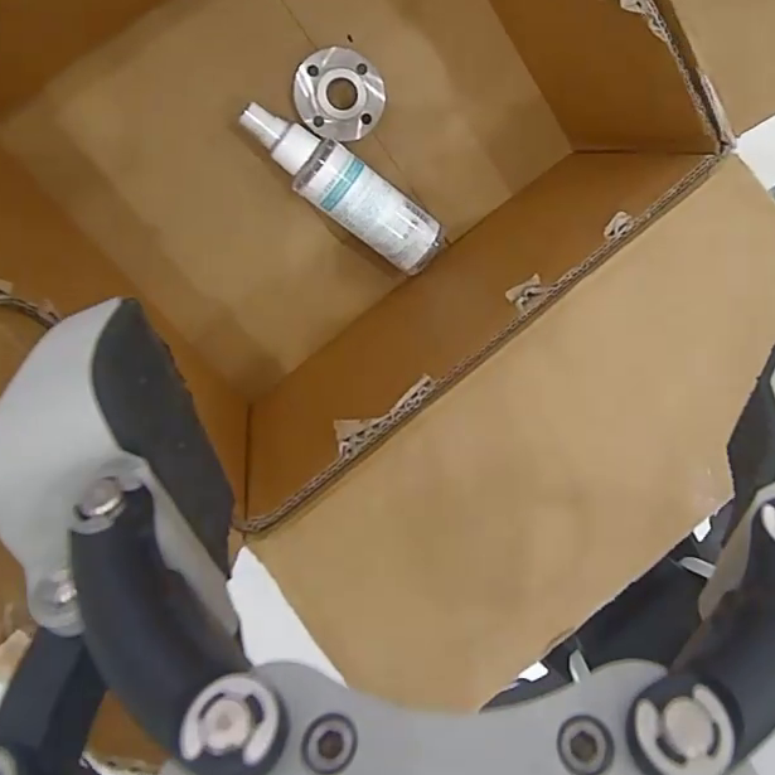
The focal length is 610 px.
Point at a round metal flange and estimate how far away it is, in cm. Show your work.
Pixel: (338, 93)
Edges: (302, 60), (373, 127)
Size in pixels = sqrt((373 - 302)**2 + (127 - 60)**2) = 98 px
Real size ~ 5.6 cm
Distance from the camera = focal length * real size / size in pixels = 610 * 5.6 / 98 = 34.9 cm
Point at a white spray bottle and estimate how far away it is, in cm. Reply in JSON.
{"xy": [348, 194], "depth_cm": 34.4}
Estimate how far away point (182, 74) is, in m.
0.346
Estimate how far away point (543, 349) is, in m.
0.265
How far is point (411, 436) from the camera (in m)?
0.258
